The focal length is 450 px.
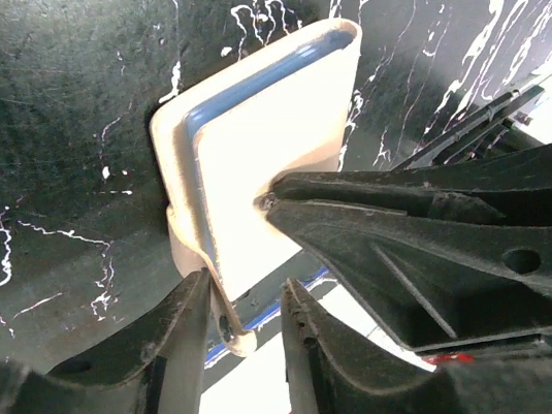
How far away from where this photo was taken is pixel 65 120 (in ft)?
0.354

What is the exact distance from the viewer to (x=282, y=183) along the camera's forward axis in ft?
0.556

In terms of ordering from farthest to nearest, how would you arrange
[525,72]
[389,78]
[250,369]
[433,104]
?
[525,72] > [250,369] > [433,104] > [389,78]

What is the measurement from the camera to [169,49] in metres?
0.118

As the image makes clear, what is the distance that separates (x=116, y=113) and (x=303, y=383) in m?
0.084

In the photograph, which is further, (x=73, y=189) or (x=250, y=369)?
(x=250, y=369)

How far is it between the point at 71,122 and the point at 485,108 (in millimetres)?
369

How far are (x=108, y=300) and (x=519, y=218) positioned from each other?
151 millimetres

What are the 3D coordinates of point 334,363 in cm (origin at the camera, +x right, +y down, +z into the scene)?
(0.9, 2.4, 6.9)

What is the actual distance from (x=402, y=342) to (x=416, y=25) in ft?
0.460

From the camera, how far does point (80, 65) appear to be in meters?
0.102

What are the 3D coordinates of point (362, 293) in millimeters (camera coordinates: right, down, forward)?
(34, 34, 175)

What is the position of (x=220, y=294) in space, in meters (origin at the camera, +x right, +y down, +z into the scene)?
(-0.018, 0.028, 0.139)

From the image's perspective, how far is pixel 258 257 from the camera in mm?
199

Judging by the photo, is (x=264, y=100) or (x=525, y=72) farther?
(x=525, y=72)

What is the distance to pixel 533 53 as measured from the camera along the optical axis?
0.391m

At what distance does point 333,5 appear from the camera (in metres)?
0.157

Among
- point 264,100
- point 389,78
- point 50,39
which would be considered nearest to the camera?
point 50,39

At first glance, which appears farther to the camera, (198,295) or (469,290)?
(469,290)

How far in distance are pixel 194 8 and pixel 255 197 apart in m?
0.074

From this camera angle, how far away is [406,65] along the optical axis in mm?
228

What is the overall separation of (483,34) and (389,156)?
8.9cm

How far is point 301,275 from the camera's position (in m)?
0.323
